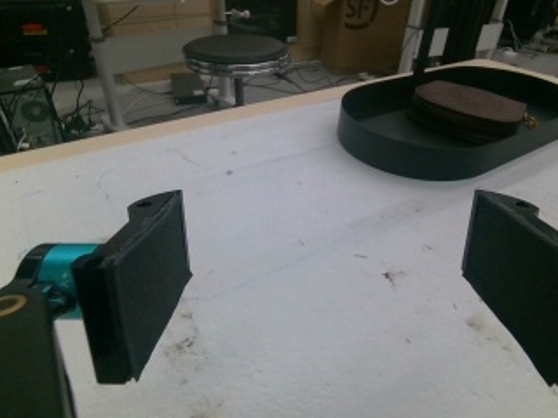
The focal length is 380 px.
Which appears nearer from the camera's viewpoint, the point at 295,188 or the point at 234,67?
the point at 295,188

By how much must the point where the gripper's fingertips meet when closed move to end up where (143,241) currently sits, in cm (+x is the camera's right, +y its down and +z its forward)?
(-4.3, -0.1, -3.1)

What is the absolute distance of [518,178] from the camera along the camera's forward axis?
316mm

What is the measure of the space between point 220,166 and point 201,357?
0.586ft

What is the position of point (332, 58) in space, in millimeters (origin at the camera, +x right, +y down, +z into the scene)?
(369, -1043, 2599)

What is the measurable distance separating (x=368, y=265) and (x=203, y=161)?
0.17 metres

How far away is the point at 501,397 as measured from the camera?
164 millimetres

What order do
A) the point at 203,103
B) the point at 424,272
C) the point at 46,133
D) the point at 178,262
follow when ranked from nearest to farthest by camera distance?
the point at 178,262
the point at 424,272
the point at 46,133
the point at 203,103

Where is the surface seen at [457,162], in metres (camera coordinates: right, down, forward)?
(0.145, -0.037, 0.300)

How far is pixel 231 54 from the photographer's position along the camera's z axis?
103.7 centimetres

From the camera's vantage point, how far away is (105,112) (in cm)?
182.0

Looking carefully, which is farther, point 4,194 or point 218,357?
point 4,194

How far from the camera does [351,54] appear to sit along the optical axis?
2.53 m

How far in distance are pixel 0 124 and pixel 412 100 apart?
1346mm

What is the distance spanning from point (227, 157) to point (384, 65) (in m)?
2.62

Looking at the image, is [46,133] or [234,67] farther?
[46,133]

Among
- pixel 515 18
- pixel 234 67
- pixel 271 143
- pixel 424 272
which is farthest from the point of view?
pixel 515 18

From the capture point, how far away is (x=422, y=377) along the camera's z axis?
172mm

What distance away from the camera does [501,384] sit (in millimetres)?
169

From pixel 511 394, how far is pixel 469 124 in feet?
0.86

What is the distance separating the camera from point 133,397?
0.17 meters

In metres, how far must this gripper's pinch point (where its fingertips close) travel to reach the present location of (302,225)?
0.15

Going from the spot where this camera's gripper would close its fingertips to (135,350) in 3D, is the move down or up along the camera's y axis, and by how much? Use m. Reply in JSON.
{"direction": "down", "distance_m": 0.021}

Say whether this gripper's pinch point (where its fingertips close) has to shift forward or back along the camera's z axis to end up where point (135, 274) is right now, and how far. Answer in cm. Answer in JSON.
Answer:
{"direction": "back", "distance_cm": 3.5}

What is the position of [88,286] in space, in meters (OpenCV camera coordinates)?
(-0.035, 0.014, 0.071)

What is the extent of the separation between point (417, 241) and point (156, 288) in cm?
20.0

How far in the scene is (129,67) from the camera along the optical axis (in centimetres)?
161.6
